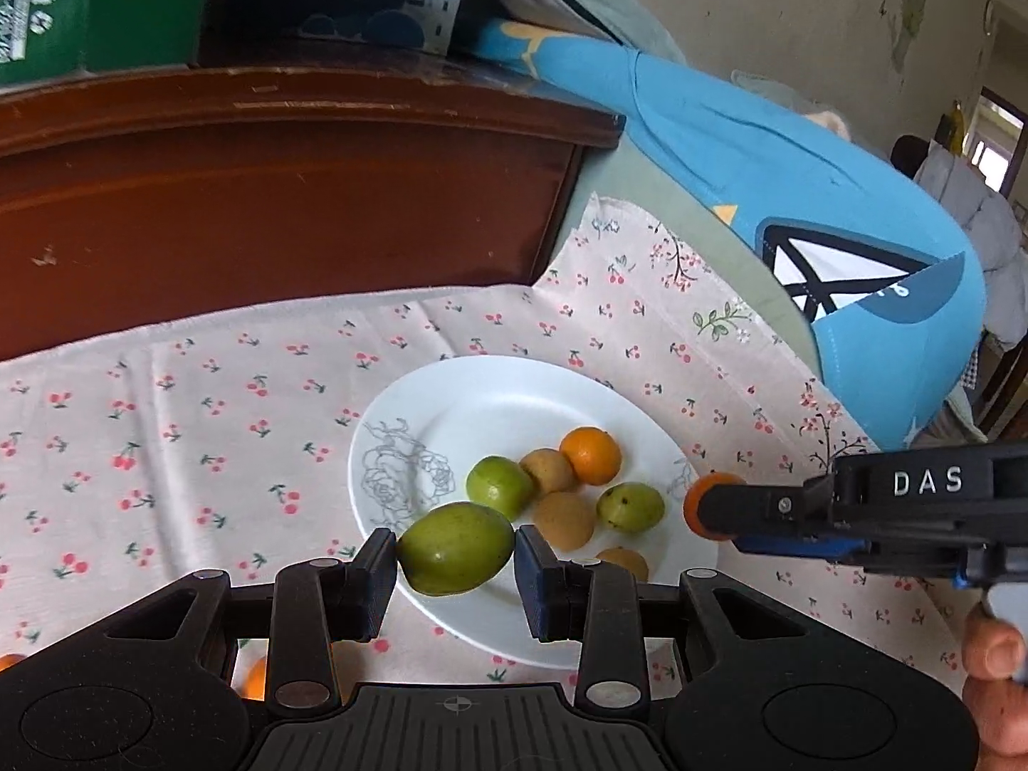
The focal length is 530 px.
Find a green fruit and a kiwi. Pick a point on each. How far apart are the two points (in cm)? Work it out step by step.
Green fruit: at (456, 547), depth ~ 13.4 cm
Kiwi: at (563, 515), depth ~ 24.2 cm
Difference in the image plane ~ 5.1 cm
Depth difference = 24.2 - 13.4 = 10.8 cm
Total distance = sqrt(difference in the image plane**2 + depth difference**2) = sqrt(5.1**2 + 10.8**2) = 11.9 cm
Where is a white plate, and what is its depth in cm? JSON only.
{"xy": [452, 412], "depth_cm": 30.6}
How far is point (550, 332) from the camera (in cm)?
40.5
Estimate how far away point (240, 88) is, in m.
0.21
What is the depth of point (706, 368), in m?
0.34
